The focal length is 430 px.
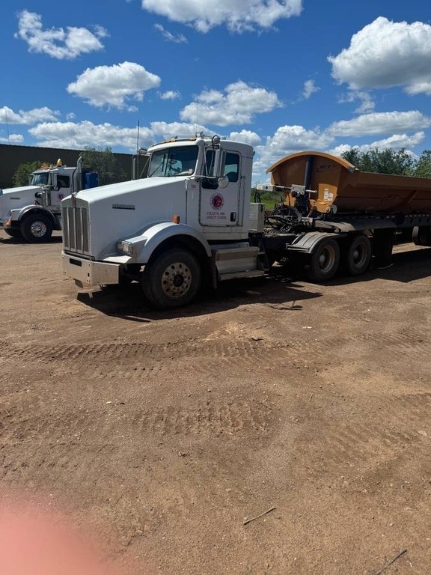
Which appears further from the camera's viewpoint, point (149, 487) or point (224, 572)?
point (149, 487)

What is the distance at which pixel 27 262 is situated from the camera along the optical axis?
11.5 meters

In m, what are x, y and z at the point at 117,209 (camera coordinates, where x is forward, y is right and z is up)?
(6.66, -1.52, 1.21)

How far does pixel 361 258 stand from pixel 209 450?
8.32 meters

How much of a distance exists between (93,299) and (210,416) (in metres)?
4.38

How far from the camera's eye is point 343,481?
9.58ft

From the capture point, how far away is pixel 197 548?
2379 mm

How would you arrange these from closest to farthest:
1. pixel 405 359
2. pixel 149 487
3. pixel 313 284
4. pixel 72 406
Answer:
pixel 149 487, pixel 72 406, pixel 405 359, pixel 313 284

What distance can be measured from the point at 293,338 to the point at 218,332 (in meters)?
1.00

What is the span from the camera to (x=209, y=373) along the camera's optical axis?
14.9 feet

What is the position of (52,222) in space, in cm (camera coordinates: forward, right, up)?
(1617, -612, 242)

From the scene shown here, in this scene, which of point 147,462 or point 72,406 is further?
point 72,406

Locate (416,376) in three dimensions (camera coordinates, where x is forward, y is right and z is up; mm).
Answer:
(4578, 2128, -939)

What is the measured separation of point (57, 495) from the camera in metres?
2.76

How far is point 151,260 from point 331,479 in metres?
4.57

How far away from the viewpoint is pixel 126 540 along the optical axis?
7.93ft

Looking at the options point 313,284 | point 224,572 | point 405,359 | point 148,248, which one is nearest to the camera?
point 224,572

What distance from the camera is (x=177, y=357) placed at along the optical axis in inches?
196

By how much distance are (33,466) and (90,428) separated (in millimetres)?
548

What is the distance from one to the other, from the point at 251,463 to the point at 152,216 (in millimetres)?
4757

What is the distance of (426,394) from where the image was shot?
417 cm

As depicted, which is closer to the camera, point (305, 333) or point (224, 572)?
point (224, 572)

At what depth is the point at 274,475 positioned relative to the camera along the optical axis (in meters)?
2.97
